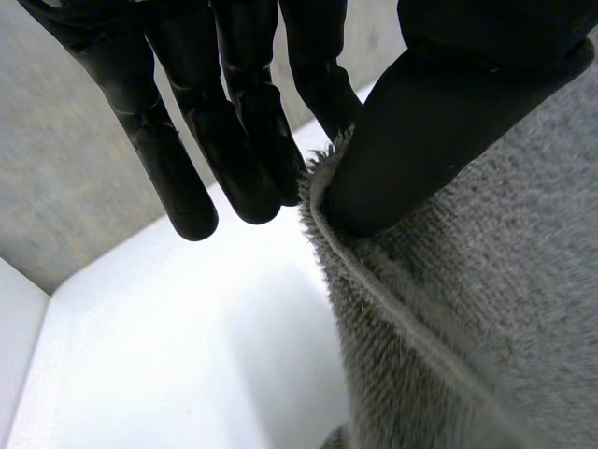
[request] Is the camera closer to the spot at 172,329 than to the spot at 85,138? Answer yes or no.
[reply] Yes.
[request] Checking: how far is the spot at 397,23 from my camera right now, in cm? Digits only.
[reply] 72.6
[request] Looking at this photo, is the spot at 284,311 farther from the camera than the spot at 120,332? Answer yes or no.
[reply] No.
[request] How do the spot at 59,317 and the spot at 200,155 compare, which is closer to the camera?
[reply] spot at 59,317
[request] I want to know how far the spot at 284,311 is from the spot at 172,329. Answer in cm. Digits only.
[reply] 15.3
